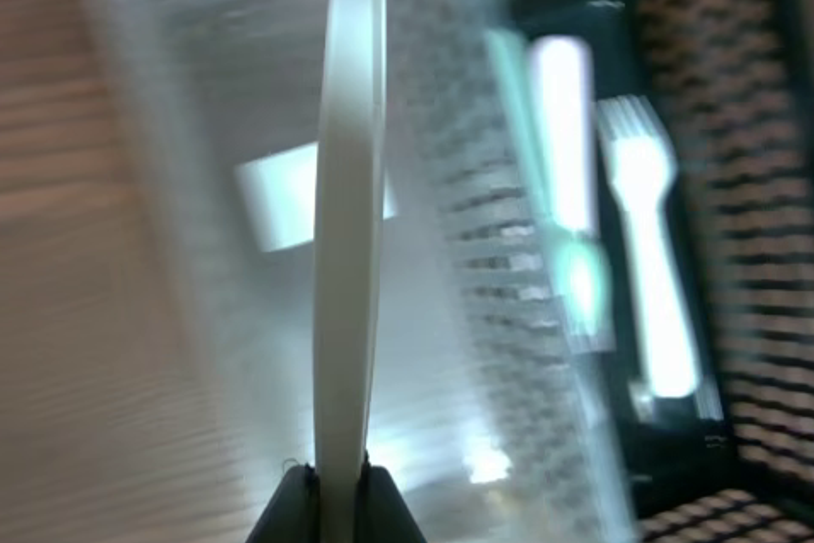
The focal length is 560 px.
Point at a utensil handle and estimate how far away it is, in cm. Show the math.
Position in the image: (663, 327)
Edge pixels: (643, 210), (676, 396)
Apparent size = sqrt((676 - 643)^2 + (396 - 210)^2) = 189 px
Physical size: about 10.2 cm
Depth = focal length * physical size / apparent size = 560 * 10.2 / 189 = 30.2 cm
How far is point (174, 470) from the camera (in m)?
0.28
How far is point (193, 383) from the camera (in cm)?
27.7
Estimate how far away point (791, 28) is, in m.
0.21
